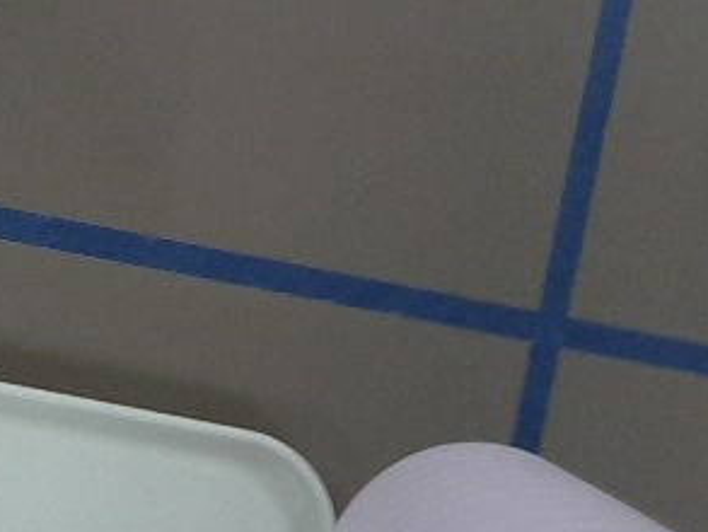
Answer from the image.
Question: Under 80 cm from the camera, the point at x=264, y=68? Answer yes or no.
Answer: yes

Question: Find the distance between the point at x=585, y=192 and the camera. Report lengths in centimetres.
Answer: Depth: 36.9 cm.

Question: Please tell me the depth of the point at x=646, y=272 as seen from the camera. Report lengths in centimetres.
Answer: Approximately 37.3 cm.

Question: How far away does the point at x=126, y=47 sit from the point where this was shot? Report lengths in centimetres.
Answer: Depth: 34.3 cm.

